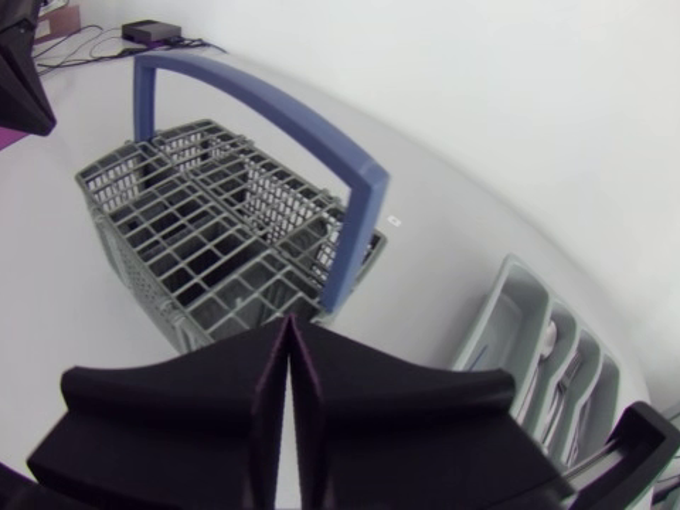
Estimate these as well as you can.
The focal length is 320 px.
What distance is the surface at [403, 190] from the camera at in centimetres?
~50.7 centimeters
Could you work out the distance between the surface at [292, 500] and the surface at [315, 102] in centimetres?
~68.6 centimeters
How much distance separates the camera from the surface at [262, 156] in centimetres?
~25.8 centimeters
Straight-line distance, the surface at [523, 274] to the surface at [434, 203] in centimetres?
~19.4 centimeters
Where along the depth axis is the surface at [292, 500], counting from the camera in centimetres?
~20.2 centimeters
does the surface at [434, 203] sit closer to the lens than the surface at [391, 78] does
yes
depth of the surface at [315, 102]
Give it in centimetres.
~64.1 centimeters
